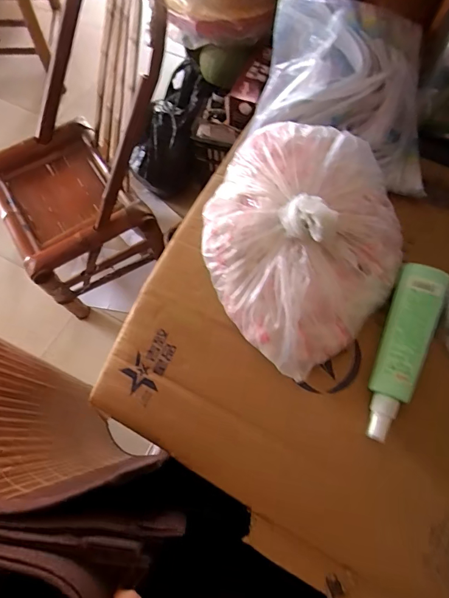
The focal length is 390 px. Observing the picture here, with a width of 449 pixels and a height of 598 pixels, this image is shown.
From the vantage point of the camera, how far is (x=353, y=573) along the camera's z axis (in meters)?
0.35

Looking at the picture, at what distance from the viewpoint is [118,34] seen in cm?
75.0

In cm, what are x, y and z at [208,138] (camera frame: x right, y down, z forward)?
(-4.6, -47.9, 116.1)

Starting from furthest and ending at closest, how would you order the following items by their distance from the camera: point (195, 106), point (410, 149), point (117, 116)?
point (195, 106)
point (117, 116)
point (410, 149)

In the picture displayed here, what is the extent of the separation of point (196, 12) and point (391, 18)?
78.0 cm

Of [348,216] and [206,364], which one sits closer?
[348,216]

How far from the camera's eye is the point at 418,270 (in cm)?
38.8

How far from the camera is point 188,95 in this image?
1.28 m

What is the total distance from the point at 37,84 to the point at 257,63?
993 mm

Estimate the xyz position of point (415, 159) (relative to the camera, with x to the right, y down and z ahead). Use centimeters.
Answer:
(23.6, -17.3, 48.1)

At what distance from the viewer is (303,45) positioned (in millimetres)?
516

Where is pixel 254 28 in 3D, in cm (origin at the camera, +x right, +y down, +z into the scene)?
(8.3, -76.1, 109.3)

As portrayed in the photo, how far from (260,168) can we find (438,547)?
1.288 ft

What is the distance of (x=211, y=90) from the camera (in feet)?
3.97

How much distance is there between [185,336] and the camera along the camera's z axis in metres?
0.42

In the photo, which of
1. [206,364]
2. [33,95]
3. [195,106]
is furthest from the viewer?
[33,95]

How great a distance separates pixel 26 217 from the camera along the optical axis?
40.06 inches

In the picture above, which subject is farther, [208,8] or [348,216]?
[208,8]

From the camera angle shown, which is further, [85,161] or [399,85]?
[85,161]

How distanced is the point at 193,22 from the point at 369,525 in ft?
4.25

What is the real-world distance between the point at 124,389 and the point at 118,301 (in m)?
0.88

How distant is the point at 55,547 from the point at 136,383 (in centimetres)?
16.2

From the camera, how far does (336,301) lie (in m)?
0.37
